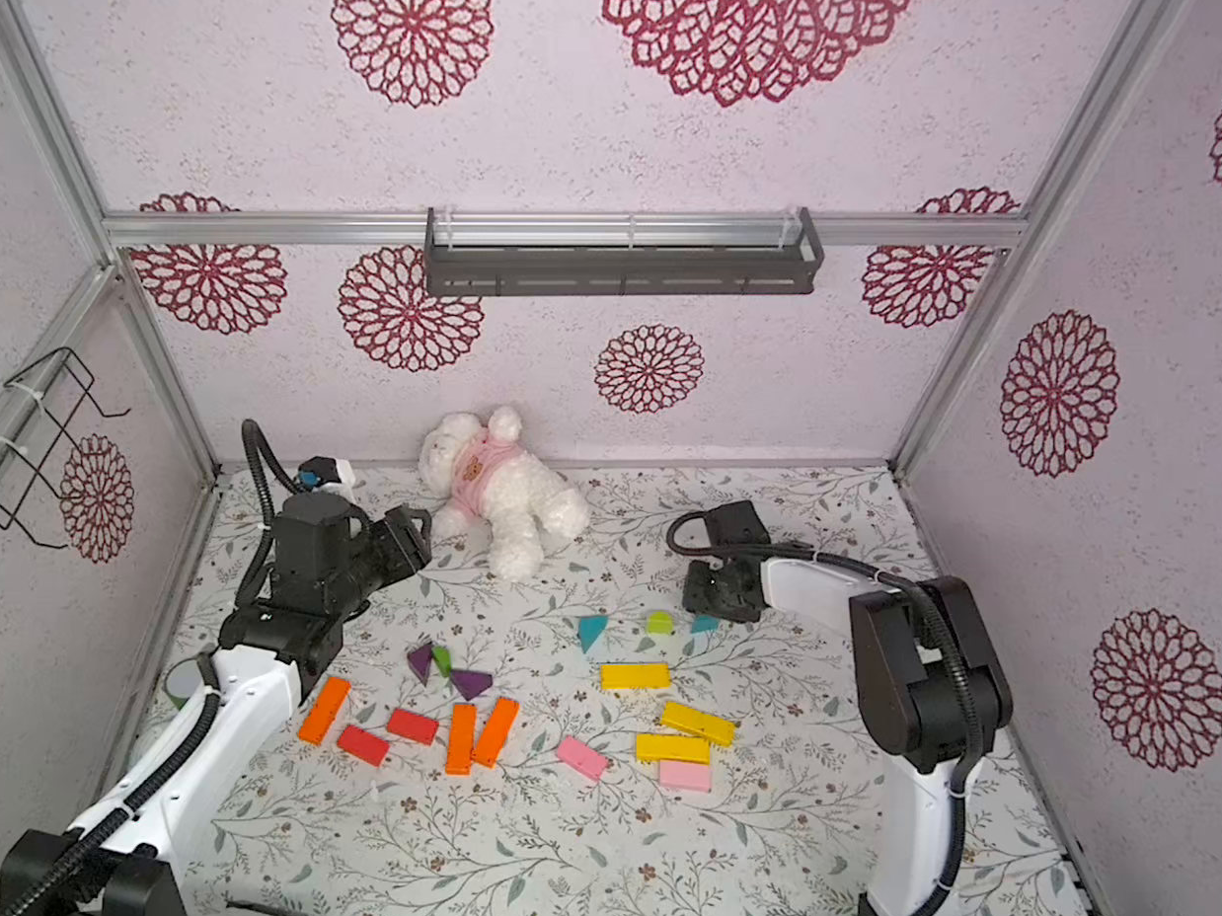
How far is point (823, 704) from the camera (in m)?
0.962
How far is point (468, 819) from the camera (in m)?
0.870
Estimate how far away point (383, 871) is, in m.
0.832
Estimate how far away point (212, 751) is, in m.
0.488
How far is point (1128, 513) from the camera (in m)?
0.827
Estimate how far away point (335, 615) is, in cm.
63.0
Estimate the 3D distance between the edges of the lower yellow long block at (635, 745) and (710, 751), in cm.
9.3
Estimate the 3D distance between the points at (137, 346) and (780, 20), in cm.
91.4
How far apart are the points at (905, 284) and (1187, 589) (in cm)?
51.5
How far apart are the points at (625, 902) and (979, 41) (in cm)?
102.2
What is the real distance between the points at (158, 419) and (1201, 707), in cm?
137.2
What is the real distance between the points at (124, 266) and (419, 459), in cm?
47.7
